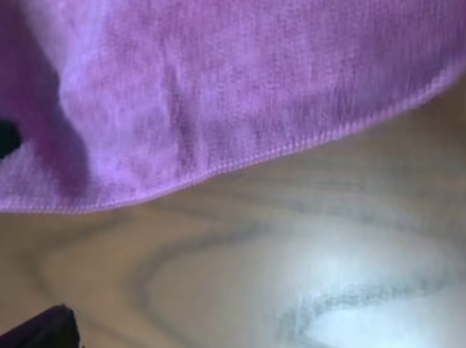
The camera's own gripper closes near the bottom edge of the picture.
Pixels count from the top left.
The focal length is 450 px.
> Please report the left/right offset of the purple cloth seen at 179,55 from the gripper. Answer in centimeters. Round it.
left by 4 cm
> What's the forward offset of the purple cloth seen at 179,55 from the fingertips along the tool axis (centimeters)? Round it.
about 14 cm
